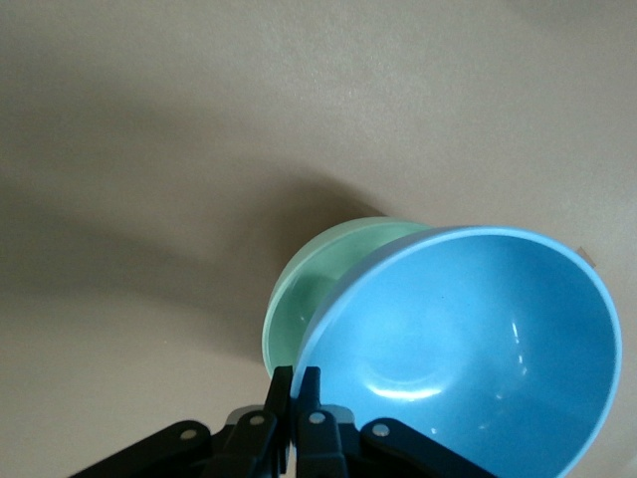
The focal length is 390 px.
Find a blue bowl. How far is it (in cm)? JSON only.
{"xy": [468, 358], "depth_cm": 18.2}
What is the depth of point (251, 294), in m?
0.25
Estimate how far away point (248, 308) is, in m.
0.26
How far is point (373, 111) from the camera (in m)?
0.23
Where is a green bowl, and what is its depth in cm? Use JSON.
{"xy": [308, 290], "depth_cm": 21.7}
